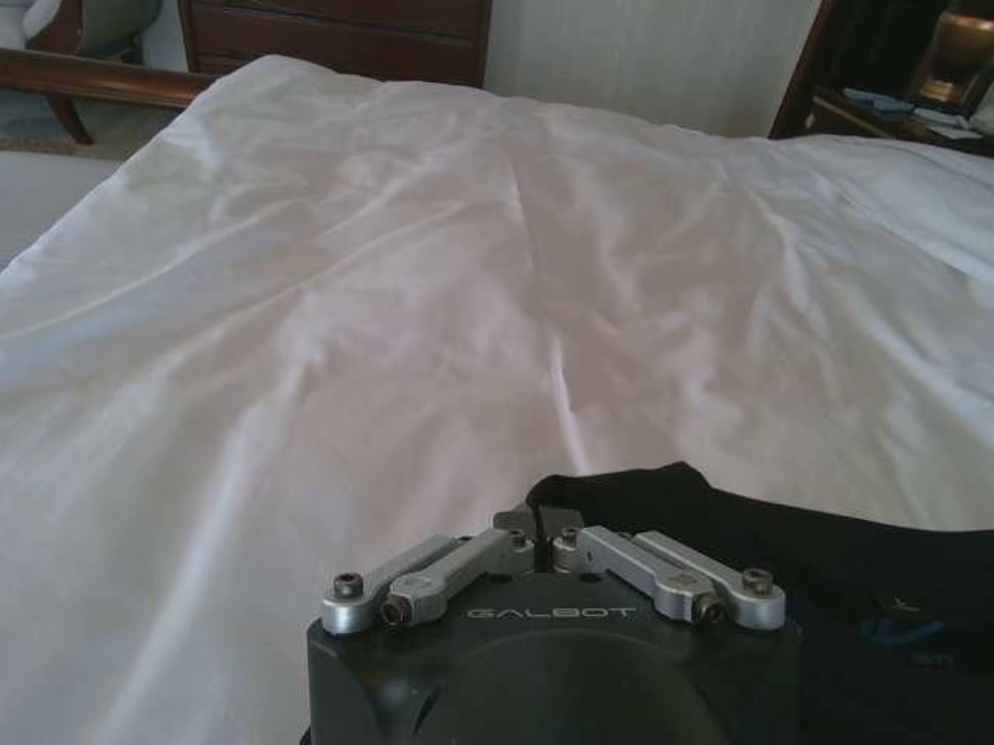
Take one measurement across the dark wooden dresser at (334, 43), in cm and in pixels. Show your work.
Physical size ≈ 109.7 cm
Edge pixels: (185, 43), (486, 43)
Size in pixels = 486 - 185 = 301 px
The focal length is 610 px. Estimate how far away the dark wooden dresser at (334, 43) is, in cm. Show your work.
Distance from the camera = focal length × physical size / size in pixels = 610 × 109.7 / 301 = 222.3 cm
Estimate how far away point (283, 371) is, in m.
0.416
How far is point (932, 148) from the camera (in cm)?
106.8
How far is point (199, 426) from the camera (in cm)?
36.3
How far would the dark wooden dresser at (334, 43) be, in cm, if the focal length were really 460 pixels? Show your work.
Distance from the camera = focal length × physical size / size in pixels = 460 × 109.7 / 301 = 167.6 cm
